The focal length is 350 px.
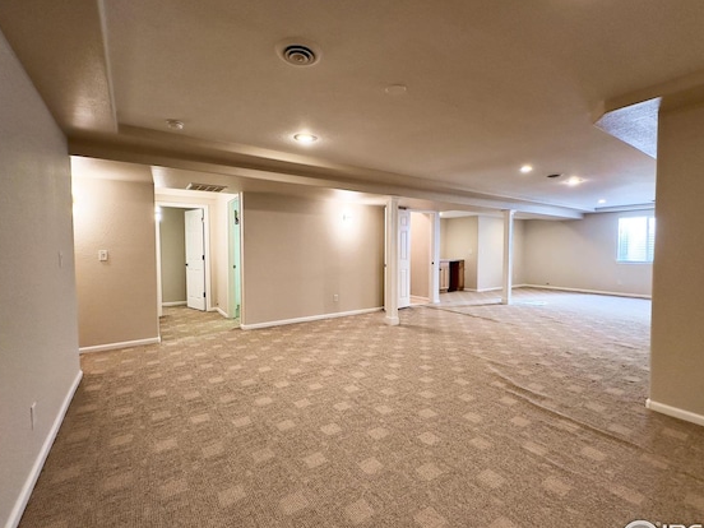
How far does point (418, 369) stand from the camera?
3623 mm

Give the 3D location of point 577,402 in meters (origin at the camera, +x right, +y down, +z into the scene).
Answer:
(1.86, 1.14, 2.78)

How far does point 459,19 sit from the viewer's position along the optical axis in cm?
165

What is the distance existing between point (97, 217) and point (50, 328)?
2.34 m

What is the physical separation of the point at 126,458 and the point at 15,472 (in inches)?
21.5

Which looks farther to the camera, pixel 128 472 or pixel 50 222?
pixel 50 222

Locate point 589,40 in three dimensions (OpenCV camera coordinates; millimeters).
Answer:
(1263, -1184, 1783)

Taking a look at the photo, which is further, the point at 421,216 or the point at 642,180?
the point at 421,216

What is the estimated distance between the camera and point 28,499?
1856 mm

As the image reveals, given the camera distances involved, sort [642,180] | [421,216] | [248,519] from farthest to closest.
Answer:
1. [421,216]
2. [642,180]
3. [248,519]

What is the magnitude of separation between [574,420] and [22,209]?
12.4 ft

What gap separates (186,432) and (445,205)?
18.7 feet

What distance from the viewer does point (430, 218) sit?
7.99m

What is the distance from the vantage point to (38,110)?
2.35 m

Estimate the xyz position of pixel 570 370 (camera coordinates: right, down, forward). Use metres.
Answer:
(2.28, 1.10, 3.50)

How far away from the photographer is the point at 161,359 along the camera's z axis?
410 cm

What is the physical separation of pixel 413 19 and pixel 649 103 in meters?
1.94

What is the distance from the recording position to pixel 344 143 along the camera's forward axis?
3621mm

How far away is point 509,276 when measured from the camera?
773 cm

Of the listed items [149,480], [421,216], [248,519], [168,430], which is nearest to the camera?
[248,519]

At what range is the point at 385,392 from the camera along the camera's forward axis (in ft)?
10.1

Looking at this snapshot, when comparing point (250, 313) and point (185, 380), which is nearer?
point (185, 380)

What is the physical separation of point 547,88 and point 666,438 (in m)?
2.50
